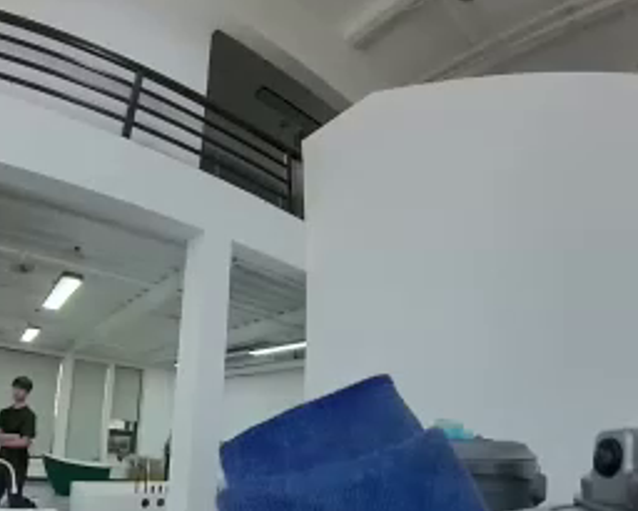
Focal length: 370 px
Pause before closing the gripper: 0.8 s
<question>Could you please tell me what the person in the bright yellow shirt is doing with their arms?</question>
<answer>The person's shirt is actually black, not yellow, and their arms appear to be folded.</answer>
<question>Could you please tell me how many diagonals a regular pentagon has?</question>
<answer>A regular pentagon has five diagonals.</answer>
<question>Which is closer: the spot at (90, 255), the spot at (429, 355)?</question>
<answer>The spot at (429, 355).</answer>
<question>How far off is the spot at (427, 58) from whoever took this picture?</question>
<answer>552 centimeters.</answer>
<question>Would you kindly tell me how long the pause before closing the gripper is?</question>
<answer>0.8 seconds</answer>
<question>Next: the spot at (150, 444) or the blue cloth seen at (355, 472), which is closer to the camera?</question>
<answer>The blue cloth seen at (355, 472).</answer>
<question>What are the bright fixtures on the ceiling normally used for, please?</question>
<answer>Lighting up the room</answer>
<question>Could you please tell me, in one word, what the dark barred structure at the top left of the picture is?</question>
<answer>Railing</answer>
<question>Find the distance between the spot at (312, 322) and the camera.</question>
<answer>288 centimeters.</answer>
